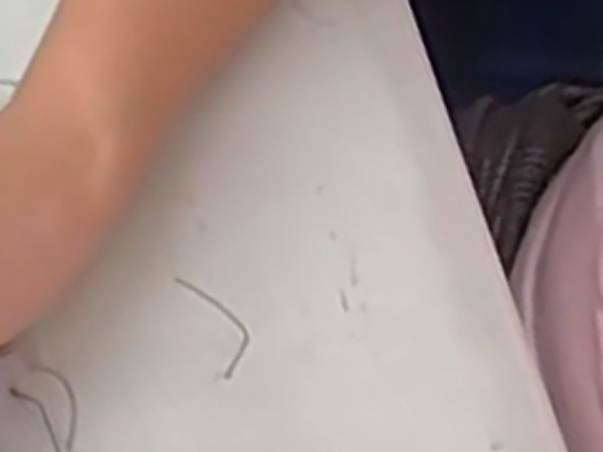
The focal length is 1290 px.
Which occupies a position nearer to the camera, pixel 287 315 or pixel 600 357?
pixel 287 315

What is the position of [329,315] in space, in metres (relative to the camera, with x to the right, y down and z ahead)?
(0.007, 0.024, 0.355)

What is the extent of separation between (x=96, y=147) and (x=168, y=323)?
0.057 metres

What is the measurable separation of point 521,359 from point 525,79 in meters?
0.686

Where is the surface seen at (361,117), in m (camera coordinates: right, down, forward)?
(0.018, -0.033, 0.389)

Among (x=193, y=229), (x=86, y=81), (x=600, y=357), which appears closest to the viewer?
(x=86, y=81)

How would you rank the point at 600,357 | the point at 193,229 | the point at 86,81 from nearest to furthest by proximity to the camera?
the point at 86,81 → the point at 193,229 → the point at 600,357

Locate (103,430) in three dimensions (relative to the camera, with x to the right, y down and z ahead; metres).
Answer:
(-0.051, 0.053, 0.336)

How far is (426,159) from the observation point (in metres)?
0.379

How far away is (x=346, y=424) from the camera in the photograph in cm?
34.0

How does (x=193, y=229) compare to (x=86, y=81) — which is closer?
(x=86, y=81)

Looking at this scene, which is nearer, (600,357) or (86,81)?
(86,81)

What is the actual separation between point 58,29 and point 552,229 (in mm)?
212

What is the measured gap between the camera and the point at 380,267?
36.2 centimetres

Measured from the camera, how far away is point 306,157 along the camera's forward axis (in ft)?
1.248

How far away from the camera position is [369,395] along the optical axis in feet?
1.127

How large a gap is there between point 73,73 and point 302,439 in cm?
11.2

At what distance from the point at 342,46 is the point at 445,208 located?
0.068 m

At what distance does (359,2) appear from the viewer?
0.414 meters

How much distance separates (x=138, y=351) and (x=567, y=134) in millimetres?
251

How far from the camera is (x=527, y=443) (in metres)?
0.340

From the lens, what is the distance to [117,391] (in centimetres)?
34.2

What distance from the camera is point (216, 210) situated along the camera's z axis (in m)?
0.370
